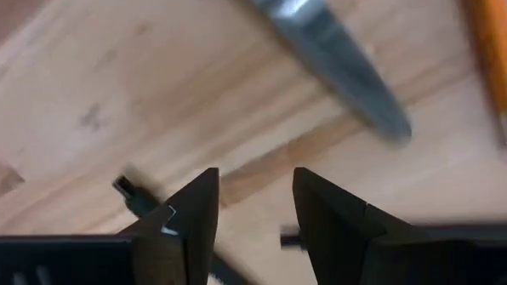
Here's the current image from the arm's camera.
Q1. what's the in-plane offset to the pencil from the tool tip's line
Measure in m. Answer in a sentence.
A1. Go 0.066 meters to the right and 0.058 meters up.

